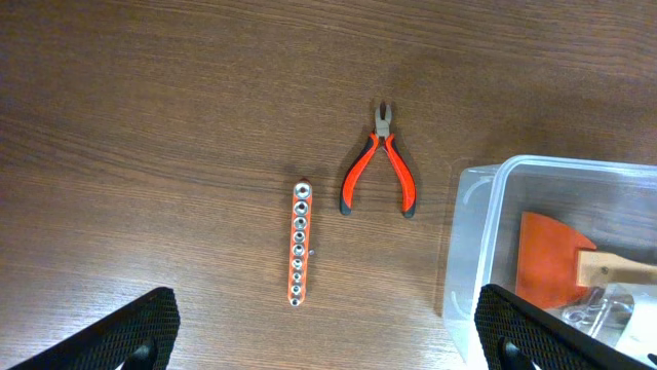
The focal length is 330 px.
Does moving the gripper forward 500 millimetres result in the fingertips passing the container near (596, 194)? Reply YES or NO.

YES

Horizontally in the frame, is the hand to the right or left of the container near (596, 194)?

left

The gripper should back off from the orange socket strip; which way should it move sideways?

right

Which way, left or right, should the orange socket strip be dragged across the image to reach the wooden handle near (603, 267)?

right

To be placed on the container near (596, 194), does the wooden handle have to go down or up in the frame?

up

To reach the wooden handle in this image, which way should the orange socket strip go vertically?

down

